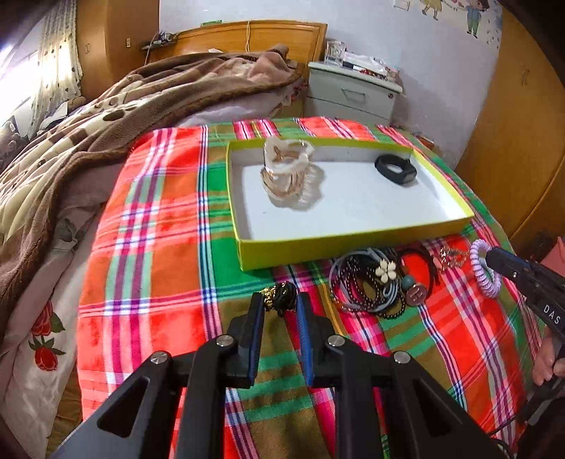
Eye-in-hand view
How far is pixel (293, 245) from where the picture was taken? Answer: 14.5 cm
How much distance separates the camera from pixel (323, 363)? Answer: 6.9 cm
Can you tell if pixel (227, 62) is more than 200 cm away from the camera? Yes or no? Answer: no
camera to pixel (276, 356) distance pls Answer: 12.3 cm
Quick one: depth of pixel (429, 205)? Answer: 23.3 cm
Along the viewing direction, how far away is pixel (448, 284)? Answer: 16.5 cm
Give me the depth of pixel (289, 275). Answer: 16.0 cm
